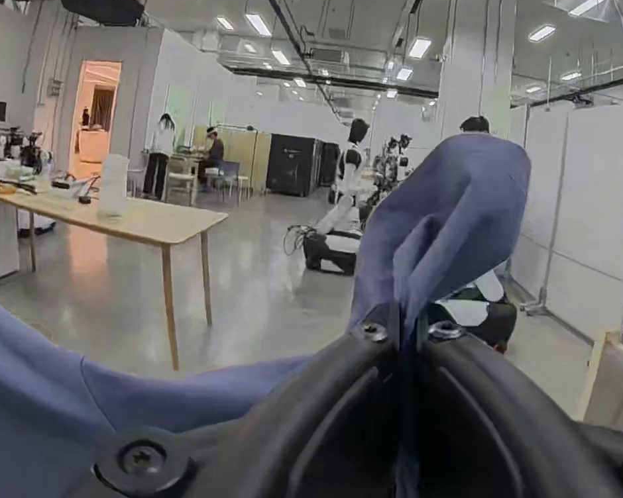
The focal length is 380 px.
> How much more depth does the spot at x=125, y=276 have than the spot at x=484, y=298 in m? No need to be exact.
0.8 meters.
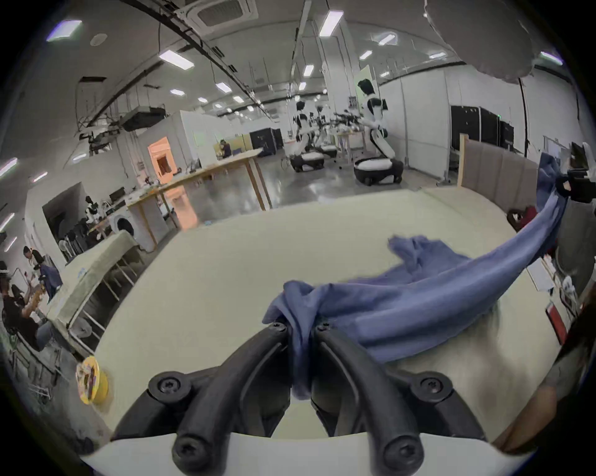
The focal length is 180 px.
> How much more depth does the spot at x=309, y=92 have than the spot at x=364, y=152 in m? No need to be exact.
1.3 meters.
